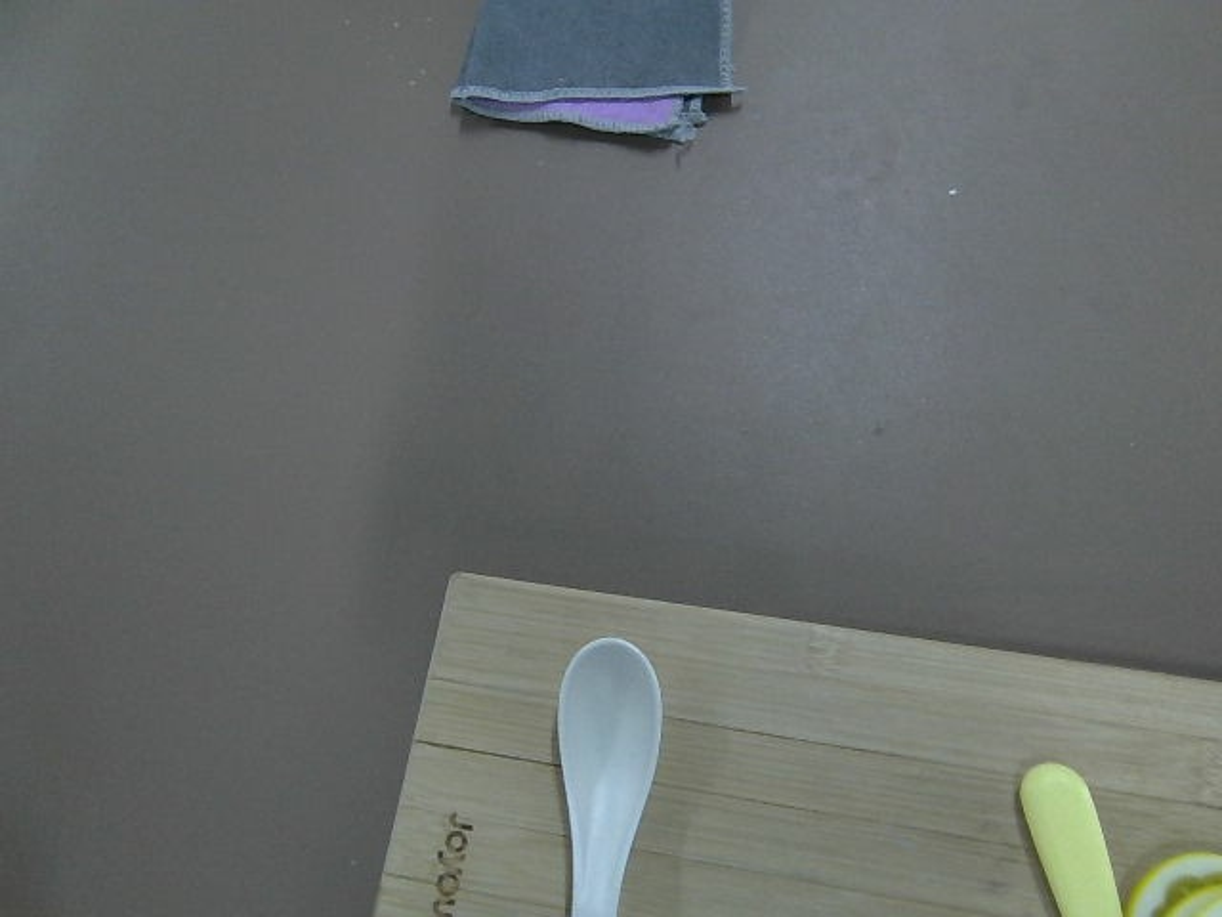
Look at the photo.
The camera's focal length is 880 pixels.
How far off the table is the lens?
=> approximately 34.5 cm
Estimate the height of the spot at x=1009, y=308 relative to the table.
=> approximately 0.0 cm
